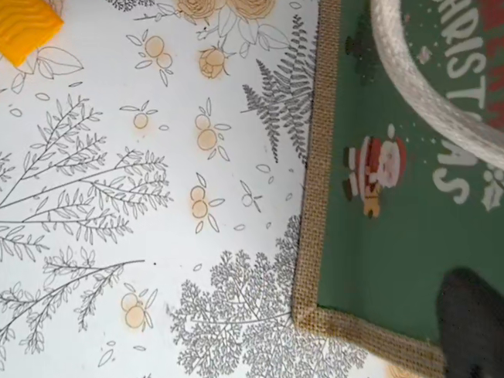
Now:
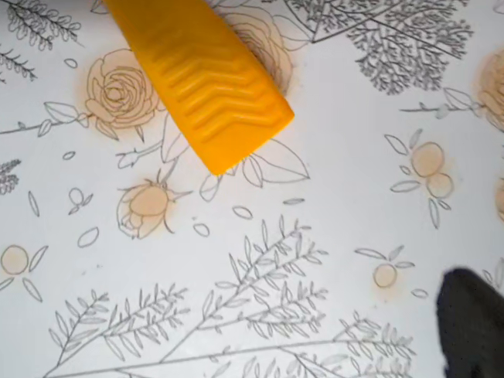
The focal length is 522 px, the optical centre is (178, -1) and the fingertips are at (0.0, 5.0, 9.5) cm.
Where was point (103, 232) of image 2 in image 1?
out of view
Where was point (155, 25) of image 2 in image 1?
out of view
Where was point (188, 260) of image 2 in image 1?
[9, 134]
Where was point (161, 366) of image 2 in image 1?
out of view
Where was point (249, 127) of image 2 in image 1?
[35, 30]
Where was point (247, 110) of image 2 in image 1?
[33, 20]
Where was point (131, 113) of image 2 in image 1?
out of view
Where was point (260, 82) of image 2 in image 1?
[40, 4]
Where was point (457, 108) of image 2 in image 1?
[166, 14]
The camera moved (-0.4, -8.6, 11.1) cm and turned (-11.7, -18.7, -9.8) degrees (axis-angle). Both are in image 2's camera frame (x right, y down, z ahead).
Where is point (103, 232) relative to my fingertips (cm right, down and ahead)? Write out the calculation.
Match in image 1: out of view, so can't triangulate
Depth ≈ 18.1 cm
Right of the camera ≈ -2.6 cm
Down from the camera ≈ 7.6 cm
From the fingertips = (right, down, depth) - fingertips = (-2.6, 7.6, 18.1) - (0.0, 5.0, 9.5) = (-2.6, 2.6, 8.6) cm
Between the fingers? no
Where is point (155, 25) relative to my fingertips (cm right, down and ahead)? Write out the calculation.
Match in image 1: out of view, so can't triangulate
Depth ≈ 17.2 cm
Right of the camera = (x - centre x) · depth / focal length = (155 - 178) · 17.2 / 522 = -0.8 cm
Down from the camera = (y - centre y) · depth / focal length = (25 - (-1)) · 17.2 / 522 = 0.9 cm
From the fingertips = (right, down, depth) - fingertips = (-0.8, 0.9, 17.2) - (0.0, 5.0, 9.5) = (-0.8, -4.1, 7.7) cm
Between the fingers? no
